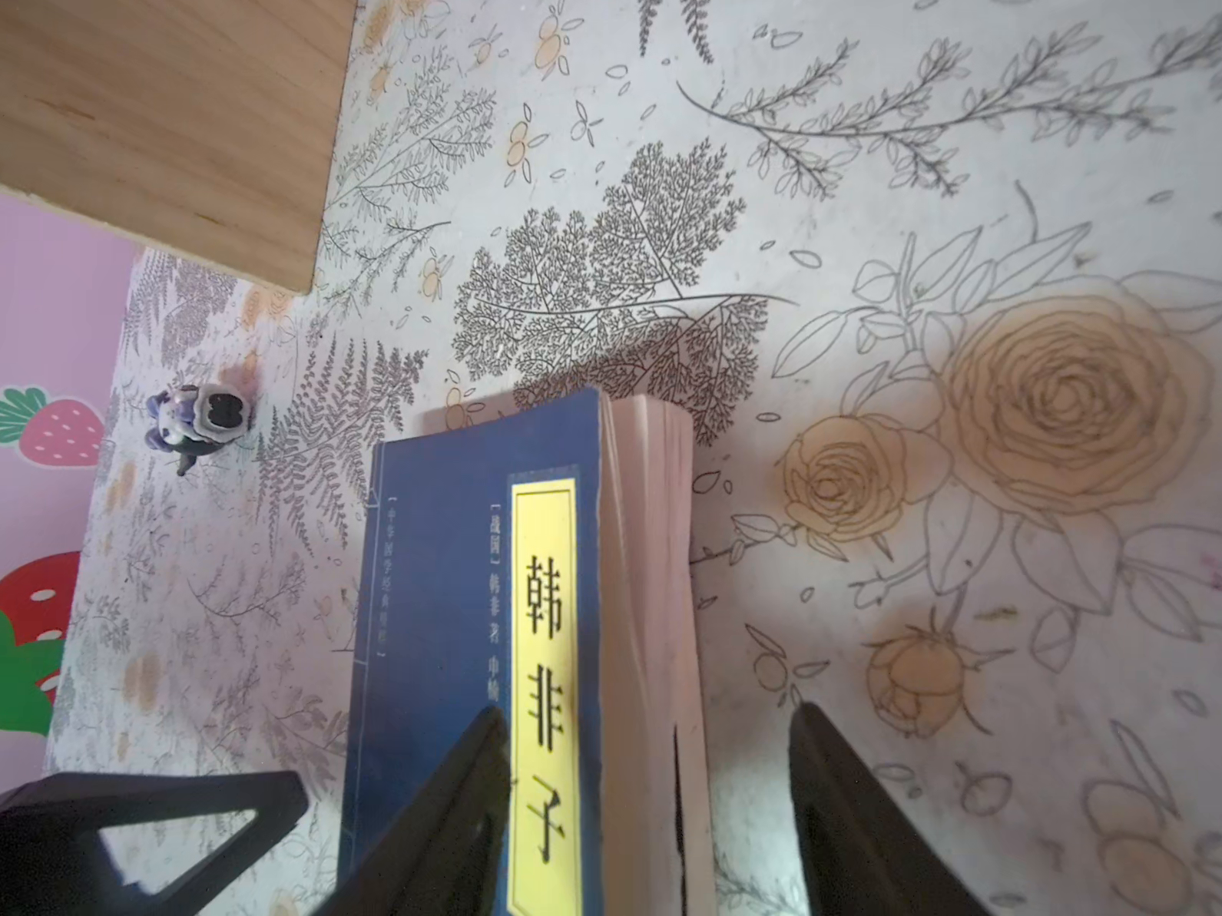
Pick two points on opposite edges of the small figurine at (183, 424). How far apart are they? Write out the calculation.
Actual size ≈ 5.7 cm
Edges: (150, 447), (233, 390)
Apparent size = √((233 - 150)² + (447 - 390)²) = 101 px
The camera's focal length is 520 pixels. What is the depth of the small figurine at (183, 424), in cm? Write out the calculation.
Distance = focal length · actual size / apparent size = 520 · 5.7 / 101 = 29.3 cm
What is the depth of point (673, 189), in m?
0.152
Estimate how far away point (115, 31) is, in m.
0.216
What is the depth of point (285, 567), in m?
0.255
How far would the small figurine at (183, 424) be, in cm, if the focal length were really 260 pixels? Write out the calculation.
Distance = focal length · actual size / apparent size = 260 · 5.7 / 101 = 14.7 cm
